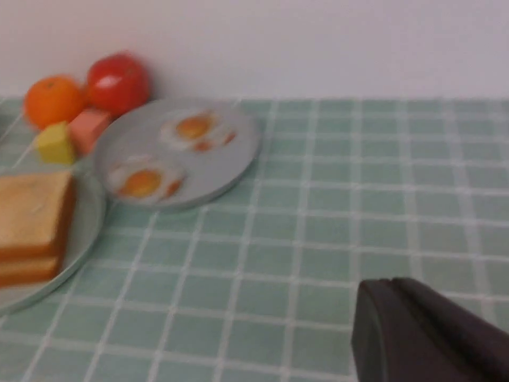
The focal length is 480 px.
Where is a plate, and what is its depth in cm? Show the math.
Pixel: (214, 167)
Edges: (93, 154), (257, 154)
Apparent size = 257 - 93 = 164 px
True size: about 18.3 cm
Depth = focal length * true size / apparent size = 480 * 18.3 / 164 = 53.6 cm
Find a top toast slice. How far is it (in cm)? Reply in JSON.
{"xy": [2, 220], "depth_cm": 43.4}
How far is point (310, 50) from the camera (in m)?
0.553
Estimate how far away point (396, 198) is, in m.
0.456
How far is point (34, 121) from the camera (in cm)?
58.6
